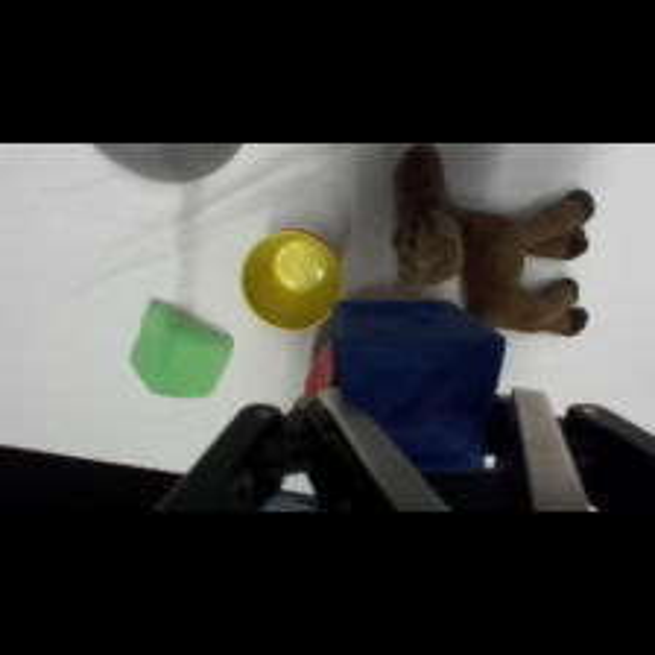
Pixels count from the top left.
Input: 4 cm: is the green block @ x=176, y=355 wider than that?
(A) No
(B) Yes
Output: (B)
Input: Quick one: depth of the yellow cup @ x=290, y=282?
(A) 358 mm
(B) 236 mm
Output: (A)
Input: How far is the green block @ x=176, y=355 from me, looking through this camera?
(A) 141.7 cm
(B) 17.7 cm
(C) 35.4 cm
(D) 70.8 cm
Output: (C)
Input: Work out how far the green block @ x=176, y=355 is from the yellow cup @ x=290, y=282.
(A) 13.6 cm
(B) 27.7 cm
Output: (A)
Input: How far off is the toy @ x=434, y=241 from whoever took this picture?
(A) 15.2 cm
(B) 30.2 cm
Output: (B)
